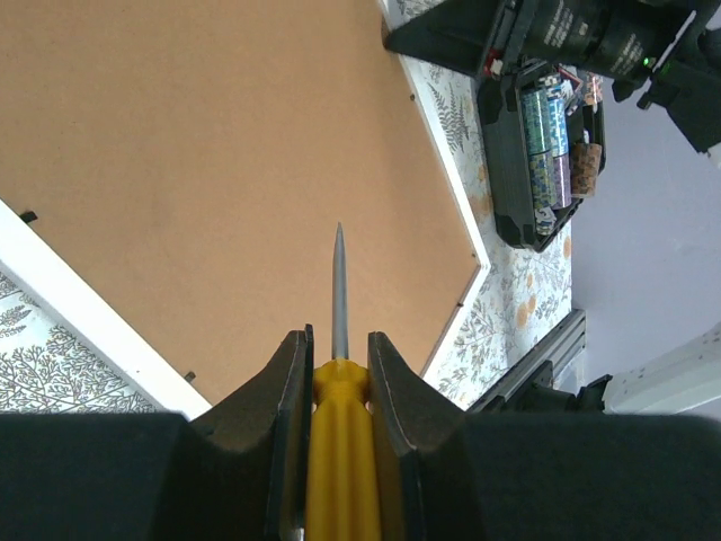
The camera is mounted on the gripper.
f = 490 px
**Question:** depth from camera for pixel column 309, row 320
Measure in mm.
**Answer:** 348 mm

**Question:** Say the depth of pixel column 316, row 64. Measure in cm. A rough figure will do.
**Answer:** 34 cm

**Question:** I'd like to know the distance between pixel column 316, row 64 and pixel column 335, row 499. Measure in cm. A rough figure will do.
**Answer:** 31 cm

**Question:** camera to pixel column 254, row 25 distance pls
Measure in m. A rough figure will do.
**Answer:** 0.30 m

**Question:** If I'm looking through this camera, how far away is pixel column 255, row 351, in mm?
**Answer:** 311 mm

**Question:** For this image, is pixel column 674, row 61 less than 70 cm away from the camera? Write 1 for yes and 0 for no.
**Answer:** 1

